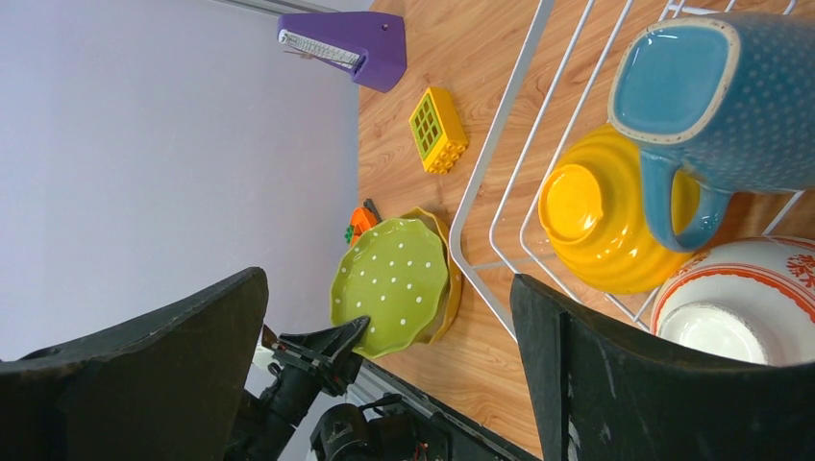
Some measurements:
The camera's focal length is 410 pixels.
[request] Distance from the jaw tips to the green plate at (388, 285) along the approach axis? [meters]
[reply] about 0.225 metres
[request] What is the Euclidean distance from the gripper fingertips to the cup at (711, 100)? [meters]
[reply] about 0.139 metres
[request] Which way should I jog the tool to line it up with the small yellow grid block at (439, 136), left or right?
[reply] right
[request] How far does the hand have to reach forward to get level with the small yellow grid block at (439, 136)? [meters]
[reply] about 0.338 metres
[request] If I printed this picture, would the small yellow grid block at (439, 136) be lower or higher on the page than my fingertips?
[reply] higher
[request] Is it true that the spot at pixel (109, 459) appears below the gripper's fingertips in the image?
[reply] yes
